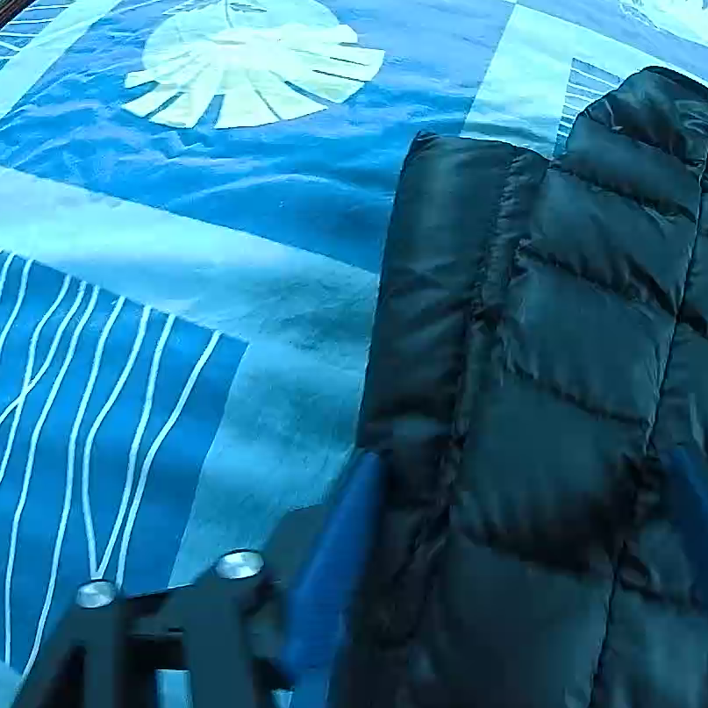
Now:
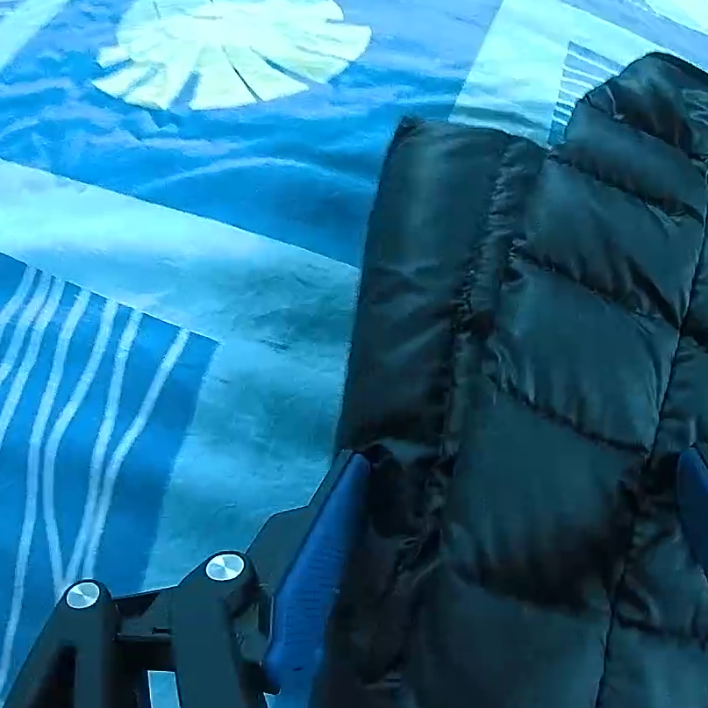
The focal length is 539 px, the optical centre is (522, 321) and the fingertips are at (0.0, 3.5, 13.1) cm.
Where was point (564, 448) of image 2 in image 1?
[568, 424]
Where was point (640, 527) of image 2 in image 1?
[642, 497]
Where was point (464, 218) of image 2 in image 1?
[475, 226]
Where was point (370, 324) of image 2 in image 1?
[389, 317]
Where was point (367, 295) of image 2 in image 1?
[386, 292]
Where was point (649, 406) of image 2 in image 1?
[650, 384]
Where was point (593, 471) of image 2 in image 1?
[596, 445]
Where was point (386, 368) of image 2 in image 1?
[403, 354]
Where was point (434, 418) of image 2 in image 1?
[447, 398]
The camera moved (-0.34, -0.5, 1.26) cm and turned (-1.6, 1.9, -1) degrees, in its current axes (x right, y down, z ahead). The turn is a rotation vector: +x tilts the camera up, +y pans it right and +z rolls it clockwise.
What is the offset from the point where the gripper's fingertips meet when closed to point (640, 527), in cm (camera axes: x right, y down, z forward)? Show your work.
Same point in image 1: (642, 497)
Lens distortion: too large to triangulate
Estimated depth ≈ 11.3 cm
Right of the camera ≈ 2.6 cm
Down from the camera ≈ 4.6 cm
Offset = (right, down, depth) − fingertips = (2.6, 4.6, 11.3) − (0.0, 3.5, 13.1) = (2.6, 1.1, -1.8) cm
Between the fingers? maybe
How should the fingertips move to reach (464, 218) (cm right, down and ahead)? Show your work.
Same point in image 1: (475, 226)
Lens distortion: small
Without the rotation = (475, 226) rotated by (1.6, -1.9, 1) degrees = (458, 209)
Parallax in y = 209 − 218 = -9 px, too small to triangulate
Estimated depth ≈ 14.2 cm
Right of the camera = (x − centre x) × depth / focal length = (464 − 522) × 14.2 / 539 = -1.5 cm
Down from the camera = (y − centre y) × depth / focal length = (218 − 321) × 14.2 / 539 = -2.7 cm
Offset = (right, down, depth) − fingertips = (-1.5, -2.7, 14.2) − (0.0, 3.5, 13.1) = (-1.5, -6.2, 1.1) cm
Between the fingers? no
